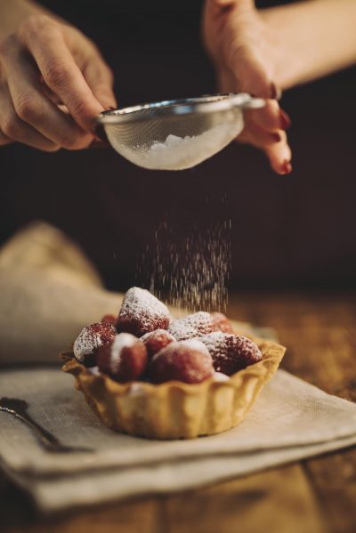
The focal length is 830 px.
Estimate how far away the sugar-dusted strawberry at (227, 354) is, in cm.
42.3
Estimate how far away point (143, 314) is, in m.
0.45
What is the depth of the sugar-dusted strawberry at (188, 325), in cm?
44.5
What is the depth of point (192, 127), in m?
0.46
